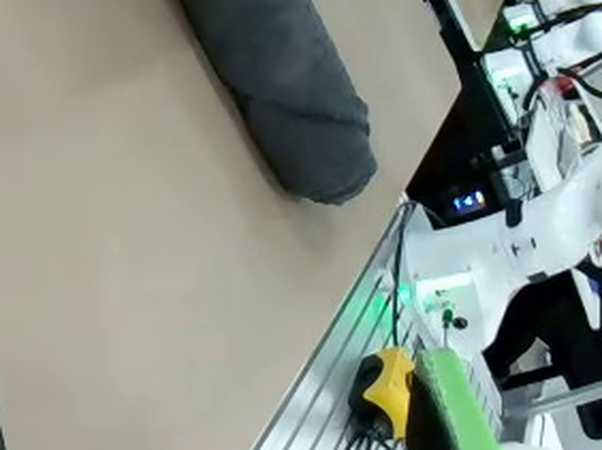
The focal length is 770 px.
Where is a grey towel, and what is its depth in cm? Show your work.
Position in the image: (276, 62)
Opposite edges: (230, 97), (332, 40)
Size in pixels = √((332 - 230)² + (97 - 40)²) = 117 px
Physical size ≈ 8.3 cm
Depth = focal length · physical size / size in pixels = 770 · 8.3 / 117 = 54.6 cm
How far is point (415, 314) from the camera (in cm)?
101.9
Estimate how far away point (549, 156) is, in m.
2.225
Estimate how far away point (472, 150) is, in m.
2.095
